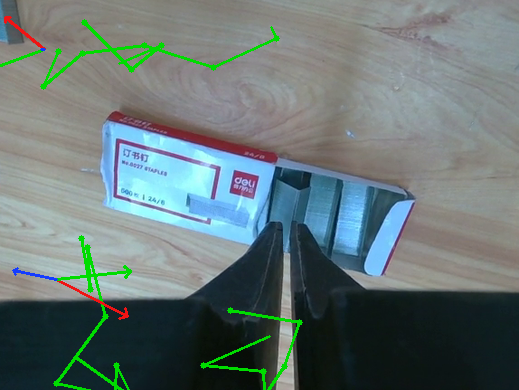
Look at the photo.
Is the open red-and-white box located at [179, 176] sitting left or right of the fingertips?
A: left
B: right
A: left
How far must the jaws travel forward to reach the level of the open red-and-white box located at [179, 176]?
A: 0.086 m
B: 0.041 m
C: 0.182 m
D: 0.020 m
D: 0.020 m
